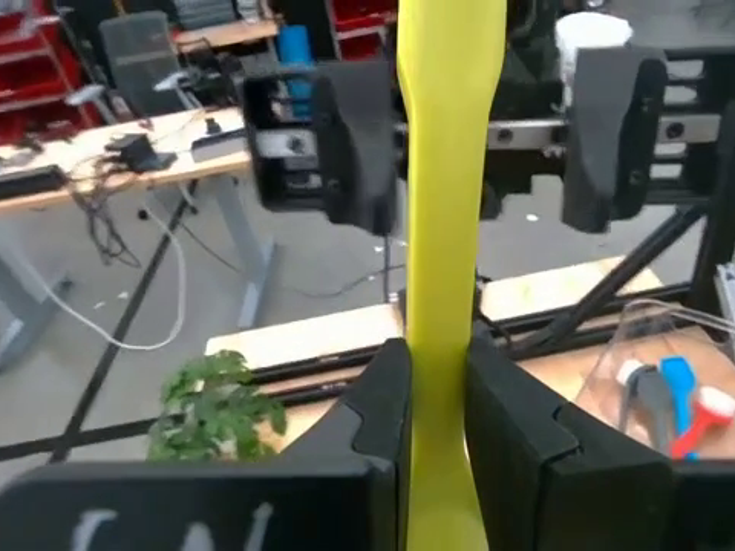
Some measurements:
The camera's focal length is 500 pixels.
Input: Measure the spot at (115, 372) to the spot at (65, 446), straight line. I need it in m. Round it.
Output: Approximately 0.4 m.
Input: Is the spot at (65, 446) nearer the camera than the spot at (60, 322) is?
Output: Yep
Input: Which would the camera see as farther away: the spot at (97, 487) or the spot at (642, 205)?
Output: The spot at (642, 205) is the more distant one.
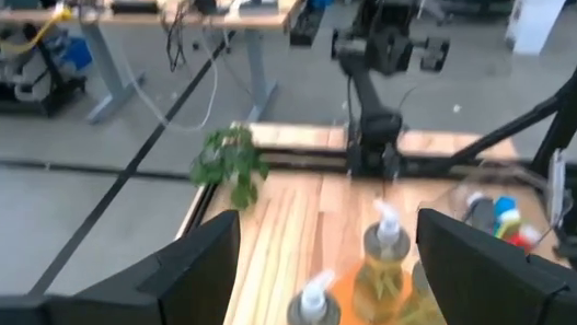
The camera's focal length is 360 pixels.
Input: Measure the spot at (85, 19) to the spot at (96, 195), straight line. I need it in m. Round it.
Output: Approximately 1.0 m.
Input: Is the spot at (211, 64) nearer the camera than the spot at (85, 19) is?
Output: Nope
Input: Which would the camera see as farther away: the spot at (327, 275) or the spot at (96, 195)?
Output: The spot at (96, 195) is the more distant one.
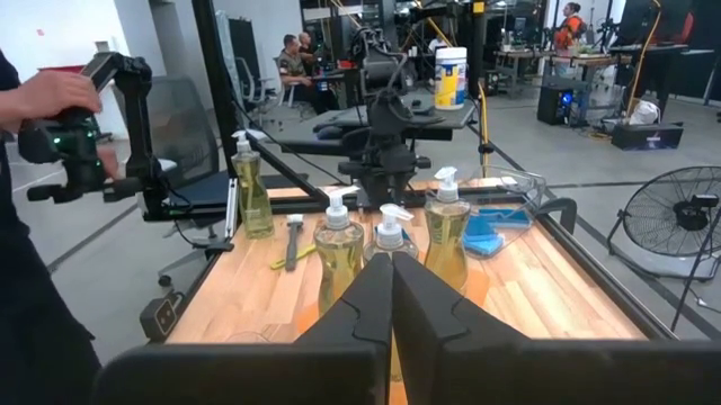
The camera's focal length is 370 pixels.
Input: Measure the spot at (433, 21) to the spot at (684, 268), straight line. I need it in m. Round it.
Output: Approximately 1.9 m.
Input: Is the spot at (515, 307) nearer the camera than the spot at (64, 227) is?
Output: Yep
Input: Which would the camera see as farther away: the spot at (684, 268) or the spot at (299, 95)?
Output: The spot at (299, 95) is the more distant one.
